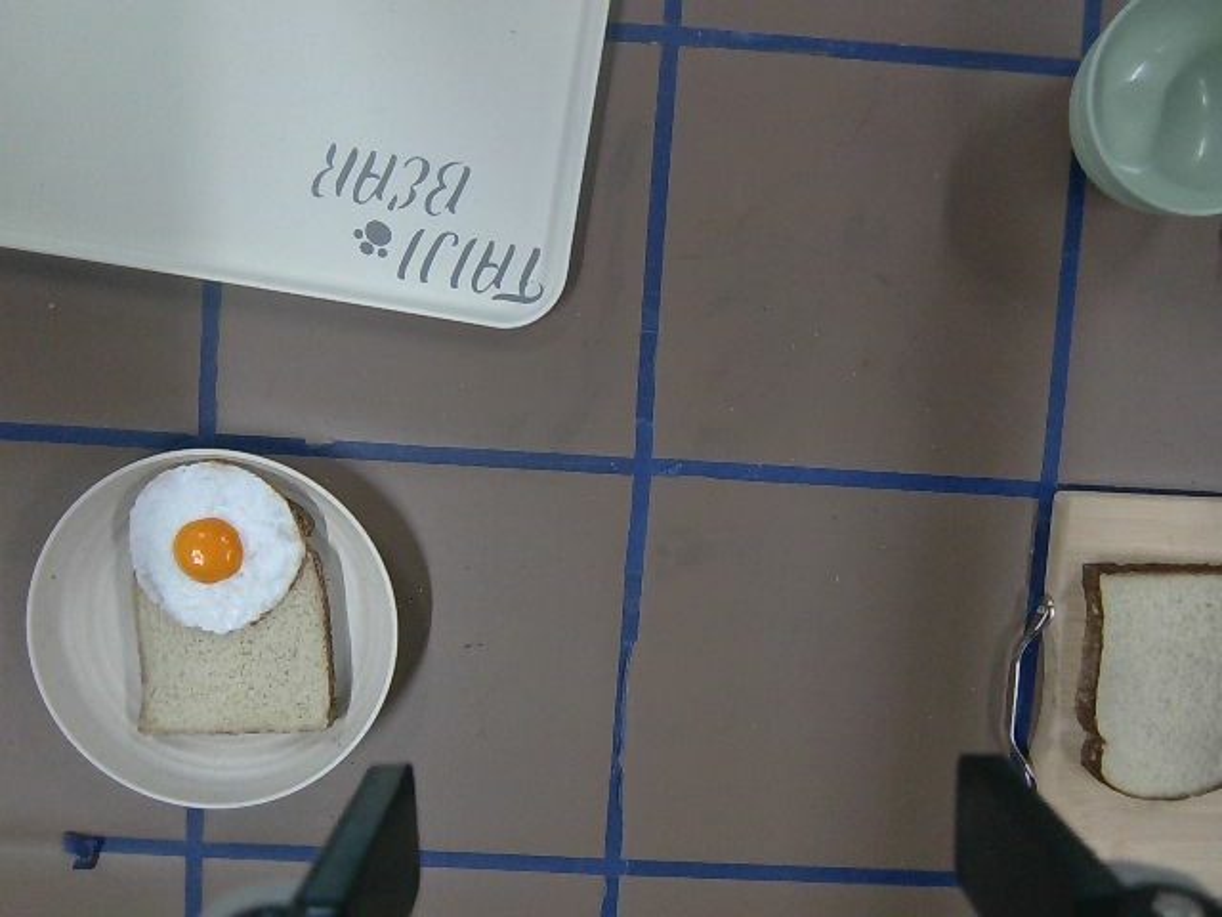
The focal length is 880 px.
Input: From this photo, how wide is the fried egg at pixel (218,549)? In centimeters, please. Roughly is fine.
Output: I'd say 9 cm.
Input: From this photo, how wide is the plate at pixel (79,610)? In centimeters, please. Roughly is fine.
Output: I'd say 20 cm.
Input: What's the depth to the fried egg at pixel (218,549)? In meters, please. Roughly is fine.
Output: It's about 0.47 m away.
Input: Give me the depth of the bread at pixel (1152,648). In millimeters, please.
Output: 501 mm.
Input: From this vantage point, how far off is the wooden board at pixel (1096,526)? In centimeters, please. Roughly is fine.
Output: About 51 cm from the camera.
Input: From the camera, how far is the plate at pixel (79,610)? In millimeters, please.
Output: 492 mm, roughly.
